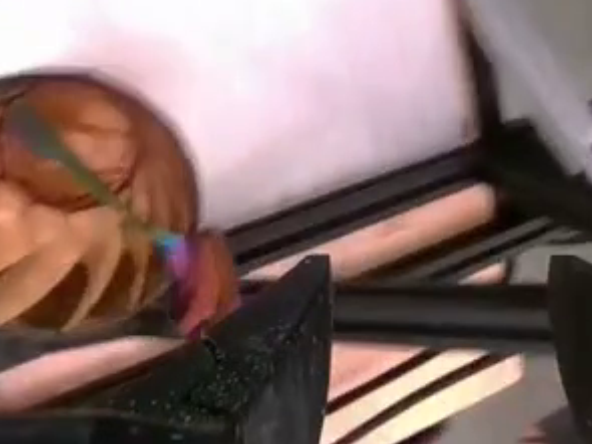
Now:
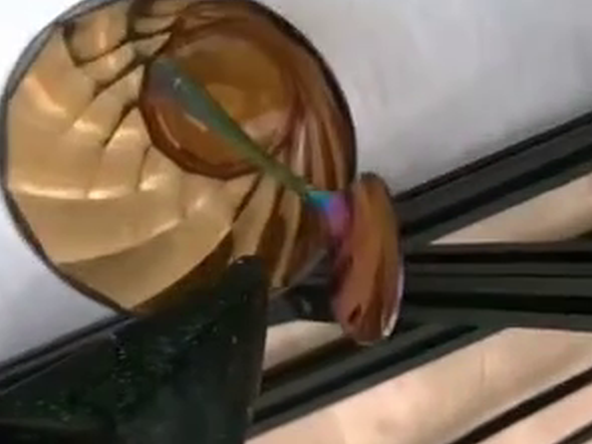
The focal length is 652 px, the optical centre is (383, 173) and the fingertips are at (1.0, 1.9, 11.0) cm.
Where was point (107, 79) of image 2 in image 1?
out of view
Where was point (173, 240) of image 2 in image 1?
[27, 266]
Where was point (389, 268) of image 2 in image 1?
[227, 296]
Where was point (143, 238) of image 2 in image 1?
[1, 264]
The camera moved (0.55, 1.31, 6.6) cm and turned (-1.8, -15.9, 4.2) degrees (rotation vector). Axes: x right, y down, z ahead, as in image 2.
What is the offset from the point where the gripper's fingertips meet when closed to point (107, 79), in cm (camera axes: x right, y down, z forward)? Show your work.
Match in image 1: out of view, so can't triangulate
Depth by eye: about 15.9 cm
Right of the camera = (x - centre x) * depth / focal length = (107 - 383) * 15.9 / 652 = -6.7 cm
Down from the camera = (y - centre y) * depth / focal length = (79 - 173) * 15.9 / 652 = -2.3 cm
Offset = (right, down, depth) - fingertips = (-6.7, -2.3, 15.9) - (1.0, 1.9, 11.0) = (-7.7, -4.2, 4.9) cm
If I closed now, would that point be between the fingertips? no
